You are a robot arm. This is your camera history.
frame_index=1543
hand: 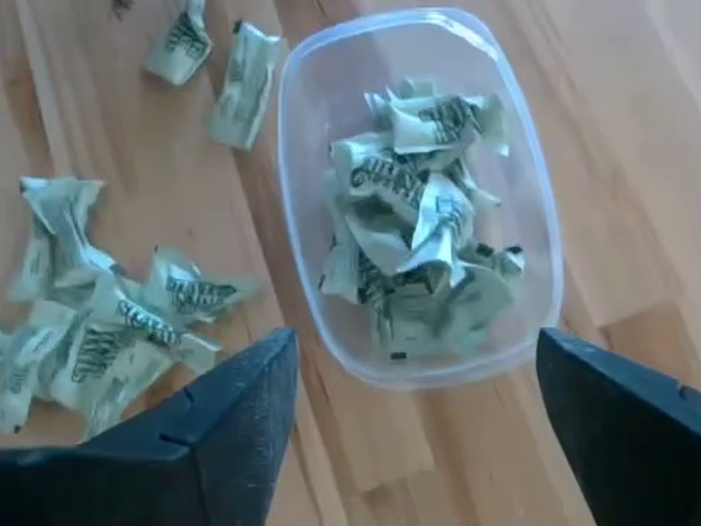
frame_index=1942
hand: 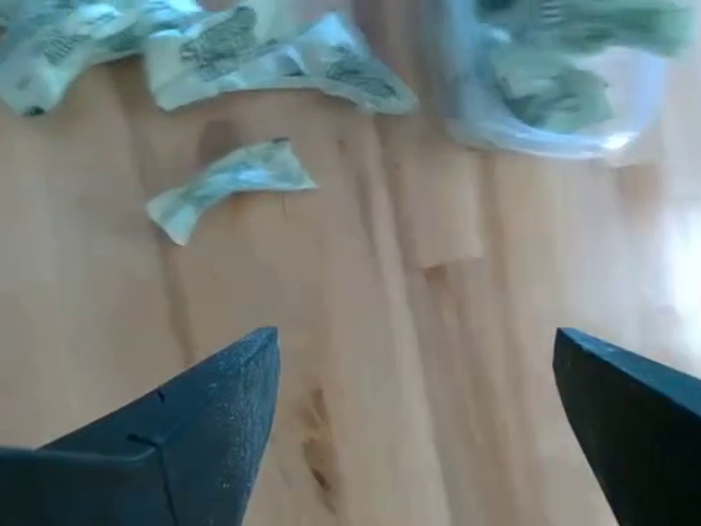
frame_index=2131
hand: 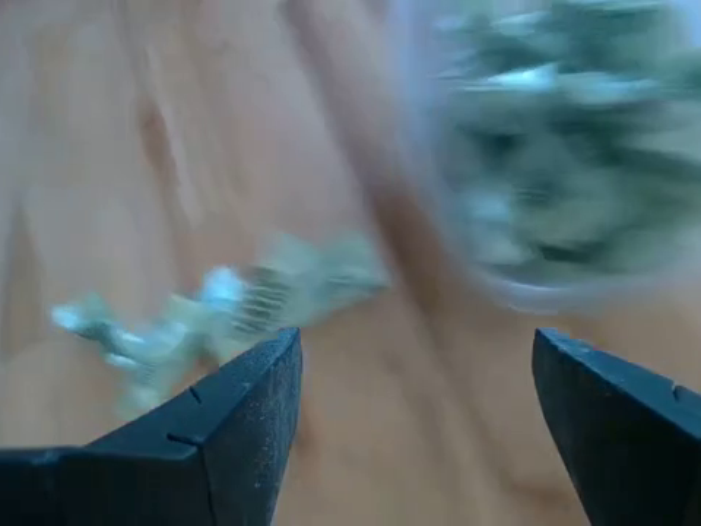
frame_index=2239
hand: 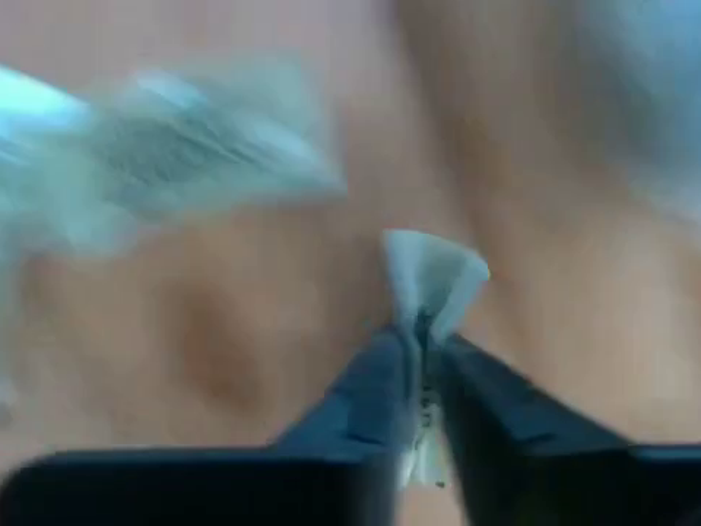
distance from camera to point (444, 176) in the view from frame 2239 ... 4.1 inches
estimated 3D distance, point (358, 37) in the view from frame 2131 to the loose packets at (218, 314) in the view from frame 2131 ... 6.4 inches
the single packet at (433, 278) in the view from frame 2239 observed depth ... 4.1 inches
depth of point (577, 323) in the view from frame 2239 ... 4.3 inches
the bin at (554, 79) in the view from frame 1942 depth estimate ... 7.6 inches
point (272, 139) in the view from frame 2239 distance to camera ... 3.9 inches
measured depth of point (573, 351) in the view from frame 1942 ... 3.7 inches
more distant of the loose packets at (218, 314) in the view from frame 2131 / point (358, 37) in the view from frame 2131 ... Point (358, 37) in the view from frame 2131
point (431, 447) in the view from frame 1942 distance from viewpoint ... 8.0 inches
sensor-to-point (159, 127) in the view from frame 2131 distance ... 11.1 inches
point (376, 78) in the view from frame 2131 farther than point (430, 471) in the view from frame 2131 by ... 2.7 inches
